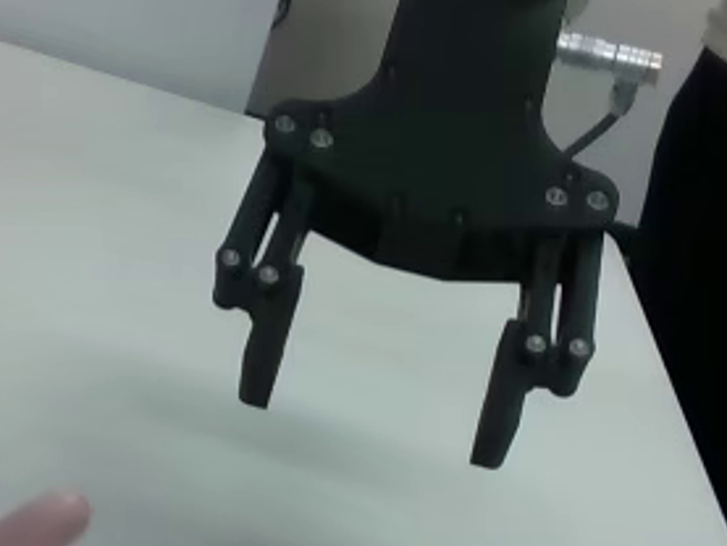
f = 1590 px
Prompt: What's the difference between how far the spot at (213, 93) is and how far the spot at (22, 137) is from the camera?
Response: approximately 4.4 inches

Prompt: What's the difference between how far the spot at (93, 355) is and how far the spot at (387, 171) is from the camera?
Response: approximately 4.2 inches

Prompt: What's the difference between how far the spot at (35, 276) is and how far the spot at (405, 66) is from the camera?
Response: approximately 5.4 inches

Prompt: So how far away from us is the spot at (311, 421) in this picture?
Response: approximately 21.8 inches

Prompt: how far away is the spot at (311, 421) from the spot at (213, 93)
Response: approximately 11.6 inches

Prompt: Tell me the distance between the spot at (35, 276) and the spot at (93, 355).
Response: approximately 2.1 inches

